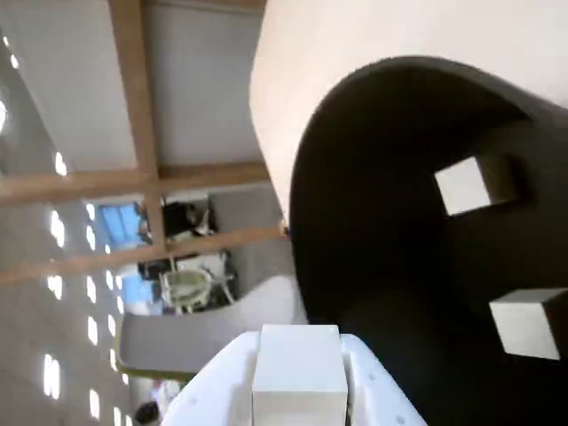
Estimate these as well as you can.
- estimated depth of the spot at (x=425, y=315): 173 millimeters.
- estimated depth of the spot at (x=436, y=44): 161 millimeters.
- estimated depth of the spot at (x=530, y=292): 128 millimeters.
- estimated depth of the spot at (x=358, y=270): 187 millimeters.
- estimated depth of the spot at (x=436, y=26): 160 millimeters.
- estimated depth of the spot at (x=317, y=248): 184 millimeters.
